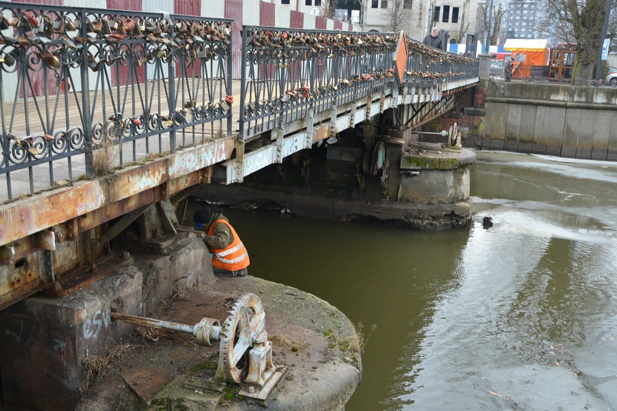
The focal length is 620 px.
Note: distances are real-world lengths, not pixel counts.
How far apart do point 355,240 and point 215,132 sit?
8.69m

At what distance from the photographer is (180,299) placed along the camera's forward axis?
22.9 ft

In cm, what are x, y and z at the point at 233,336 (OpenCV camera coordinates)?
(-63, 110, 520)

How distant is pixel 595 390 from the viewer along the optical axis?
8641mm

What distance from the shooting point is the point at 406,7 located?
183 ft

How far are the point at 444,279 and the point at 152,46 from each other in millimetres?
8974

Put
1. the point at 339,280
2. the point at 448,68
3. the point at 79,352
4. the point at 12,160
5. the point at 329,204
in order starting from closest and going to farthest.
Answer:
1. the point at 12,160
2. the point at 79,352
3. the point at 339,280
4. the point at 329,204
5. the point at 448,68

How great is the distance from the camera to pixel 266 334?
5.54m

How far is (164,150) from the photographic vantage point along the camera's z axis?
5852 millimetres

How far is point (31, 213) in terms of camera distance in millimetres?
4070

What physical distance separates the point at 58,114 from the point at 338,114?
5.24 metres

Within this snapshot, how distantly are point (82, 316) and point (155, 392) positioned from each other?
922 mm

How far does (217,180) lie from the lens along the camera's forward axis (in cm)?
689

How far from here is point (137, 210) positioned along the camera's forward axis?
5832mm

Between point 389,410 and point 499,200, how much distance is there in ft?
44.1

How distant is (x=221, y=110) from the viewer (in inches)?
254

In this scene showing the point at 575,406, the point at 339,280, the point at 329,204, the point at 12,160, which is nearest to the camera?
the point at 12,160

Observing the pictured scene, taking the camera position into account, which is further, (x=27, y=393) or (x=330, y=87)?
(x=330, y=87)

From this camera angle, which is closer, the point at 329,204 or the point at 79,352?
the point at 79,352

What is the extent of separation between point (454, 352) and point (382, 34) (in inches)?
239

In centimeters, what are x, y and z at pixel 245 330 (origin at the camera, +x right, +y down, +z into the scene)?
(-54, 108, 535)

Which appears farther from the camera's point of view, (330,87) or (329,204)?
(329,204)

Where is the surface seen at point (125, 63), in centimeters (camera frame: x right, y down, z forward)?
(-155, -121, 527)
